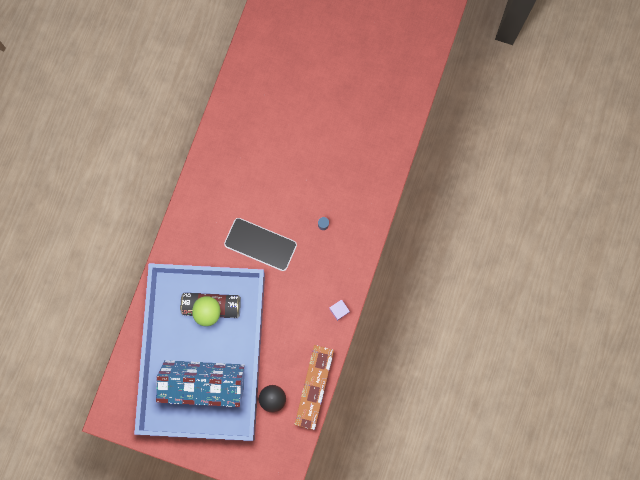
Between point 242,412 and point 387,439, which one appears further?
point 387,439

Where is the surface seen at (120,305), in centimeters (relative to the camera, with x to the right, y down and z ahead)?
(-59.6, 19.6, 306.1)

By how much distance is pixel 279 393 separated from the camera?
7.488 feet

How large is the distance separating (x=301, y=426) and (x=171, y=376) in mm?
313

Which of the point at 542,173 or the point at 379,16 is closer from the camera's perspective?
the point at 379,16

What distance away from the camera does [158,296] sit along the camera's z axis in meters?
2.372

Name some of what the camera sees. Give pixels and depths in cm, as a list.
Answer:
- ball (272,398): 227.3 cm
- box (200,383): 222.2 cm

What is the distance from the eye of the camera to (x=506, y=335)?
305.5 centimetres

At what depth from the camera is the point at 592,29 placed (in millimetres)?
3235

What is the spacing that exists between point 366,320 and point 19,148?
3.894ft

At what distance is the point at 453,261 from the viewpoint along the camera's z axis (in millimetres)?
3095

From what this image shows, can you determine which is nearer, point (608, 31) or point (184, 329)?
point (184, 329)

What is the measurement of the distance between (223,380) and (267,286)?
269mm

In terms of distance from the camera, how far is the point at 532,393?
3025mm

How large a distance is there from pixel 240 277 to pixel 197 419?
0.338 meters

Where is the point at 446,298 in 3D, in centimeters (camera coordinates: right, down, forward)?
(38.0, 17.6, 307.4)

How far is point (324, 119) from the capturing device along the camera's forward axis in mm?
2457

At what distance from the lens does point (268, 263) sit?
2.383 m
